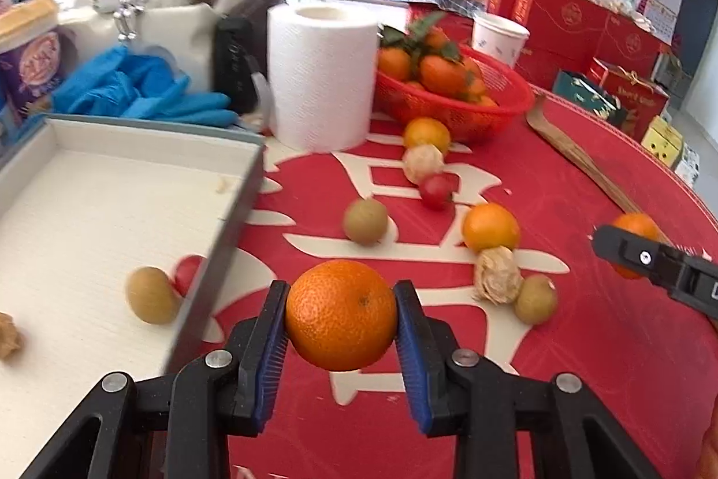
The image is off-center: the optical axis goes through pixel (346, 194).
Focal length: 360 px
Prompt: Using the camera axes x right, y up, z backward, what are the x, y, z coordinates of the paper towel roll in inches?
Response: (-0.5, 3.9, -8.3)

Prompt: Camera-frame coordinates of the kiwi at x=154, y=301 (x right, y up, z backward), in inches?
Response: (-3.3, -1.8, -5.6)

